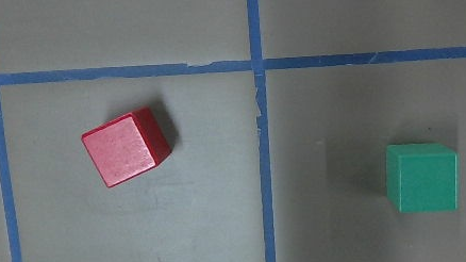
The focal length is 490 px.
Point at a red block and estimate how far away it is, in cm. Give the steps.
Location: (129, 146)
Edge pixels: (93, 162), (160, 131)
Apparent size = √((160 - 93)² + (162 - 131)²) = 74 px
Actual size ≈ 6.1 cm
Distance from the camera = focal length · actual size / apparent size = 490 · 6.1 / 74 = 40.4 cm
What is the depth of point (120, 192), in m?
0.460
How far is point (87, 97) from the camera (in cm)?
44.5
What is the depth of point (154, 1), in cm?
43.1
